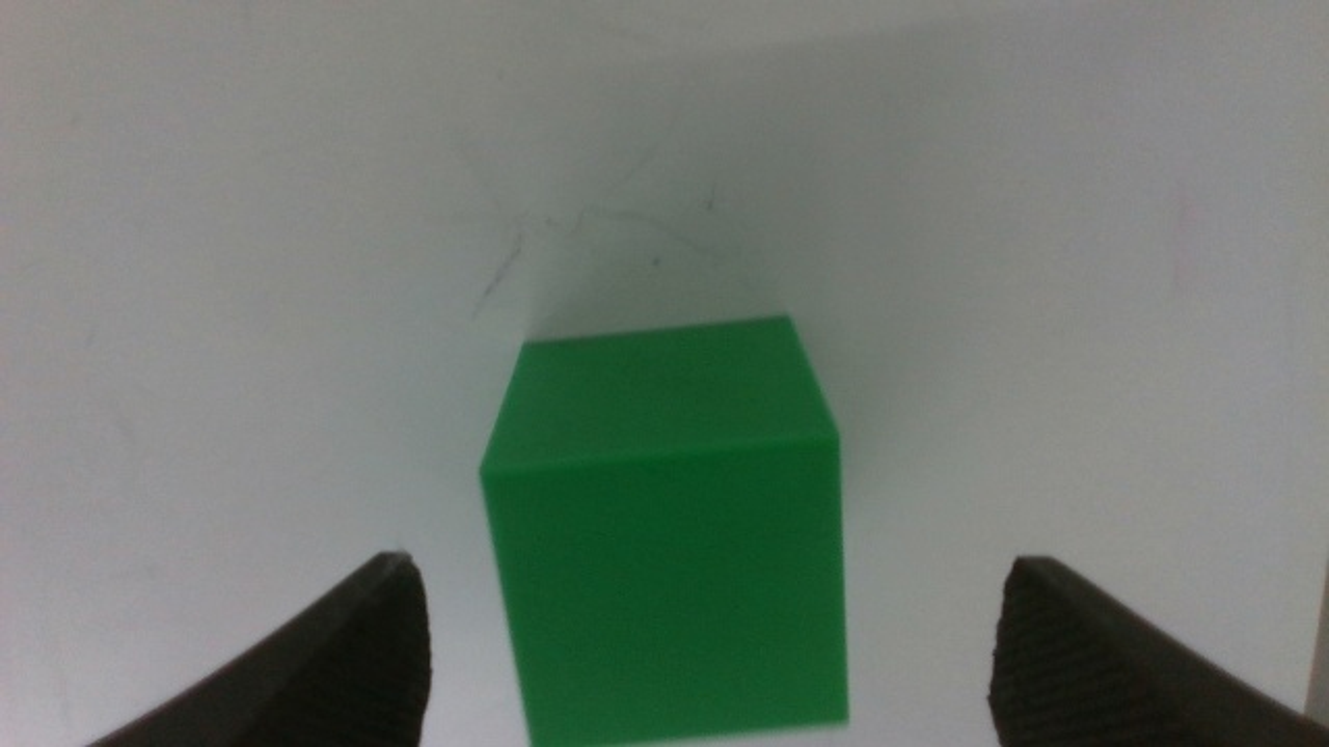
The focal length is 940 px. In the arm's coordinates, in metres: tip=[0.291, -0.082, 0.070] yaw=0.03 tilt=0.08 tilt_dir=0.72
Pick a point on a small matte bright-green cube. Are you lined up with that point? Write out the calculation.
Small matte bright-green cube: at (665, 528)
Going straight down, the gripper lands at: (700, 590)
Gap right in the picture ≈ -0.005 m
Gap up in the picture ≈ 0.009 m
Picture right, in the arm's axes = (cos(yaw), sin(yaw)) = (cos(0.03), sin(0.03)) = (1.000, 0.030)
Picture up, in the arm's axes = (-sin(yaw), cos(yaw)) = (-0.030, 1.000)
Move = gap right * picture right + gap up * picture up = -0.005 * (1.000, 0.030) + 0.009 * (-0.030, 1.000) = (-0.005, 0.009) m
Target = tip + move = (0.291, -0.082) + (-0.005, 0.009) = (0.286, -0.073) m
Length of the move = sqrt((-0.005)^2 + 0.009^2) = 0.010 m
Lined up (within 0.02 m)? 0.010 < 0.02, so yes
